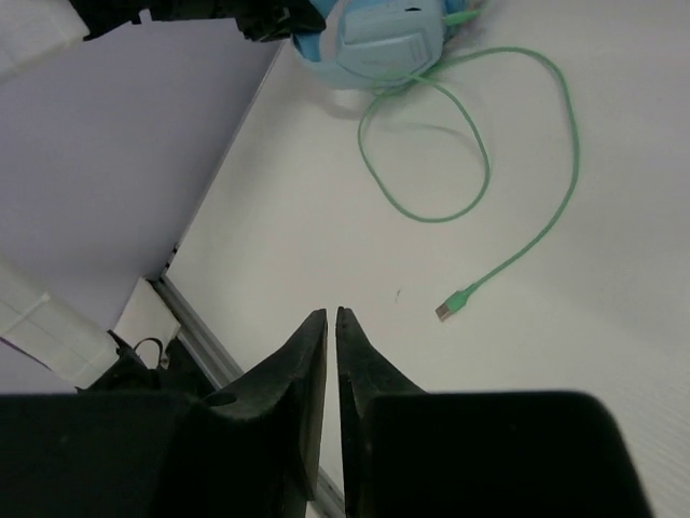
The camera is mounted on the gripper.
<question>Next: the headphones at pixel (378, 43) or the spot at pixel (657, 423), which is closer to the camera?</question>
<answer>the spot at pixel (657, 423)</answer>
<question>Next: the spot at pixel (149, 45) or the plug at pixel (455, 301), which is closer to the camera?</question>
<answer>the plug at pixel (455, 301)</answer>
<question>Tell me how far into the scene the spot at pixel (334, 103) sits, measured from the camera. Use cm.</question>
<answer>55.7 cm</answer>
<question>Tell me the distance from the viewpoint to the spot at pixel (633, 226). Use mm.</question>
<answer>303 mm</answer>
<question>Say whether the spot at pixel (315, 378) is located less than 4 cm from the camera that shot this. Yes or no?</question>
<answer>no</answer>
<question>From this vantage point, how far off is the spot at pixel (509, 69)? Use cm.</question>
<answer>40.4 cm</answer>
